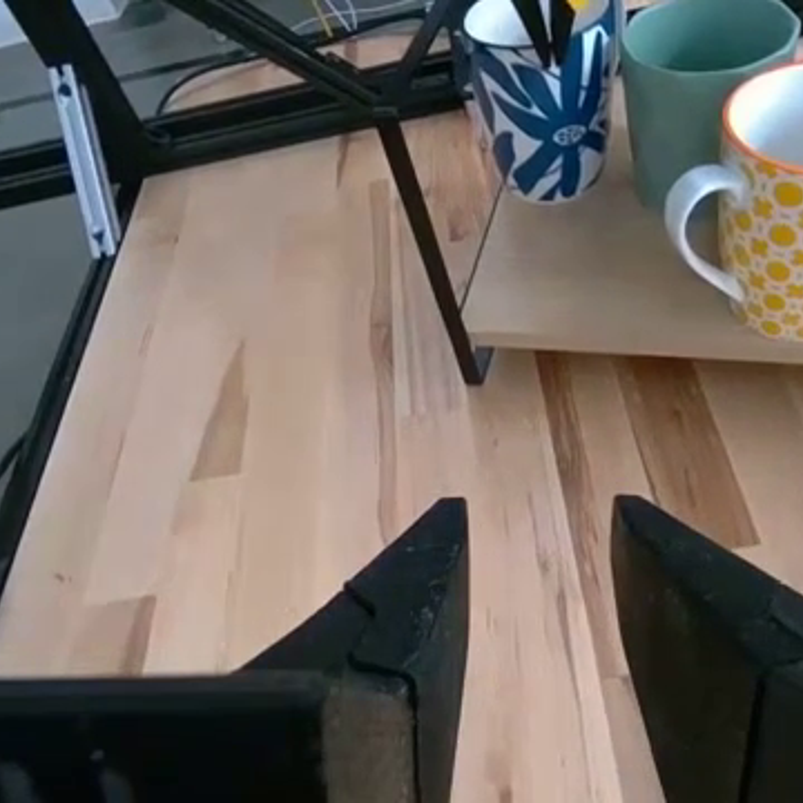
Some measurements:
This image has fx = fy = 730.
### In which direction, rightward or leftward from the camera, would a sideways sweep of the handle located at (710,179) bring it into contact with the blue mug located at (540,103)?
leftward

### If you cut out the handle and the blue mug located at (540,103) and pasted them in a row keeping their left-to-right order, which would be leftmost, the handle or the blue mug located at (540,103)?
the blue mug

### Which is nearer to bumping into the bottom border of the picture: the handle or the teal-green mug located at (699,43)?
the handle

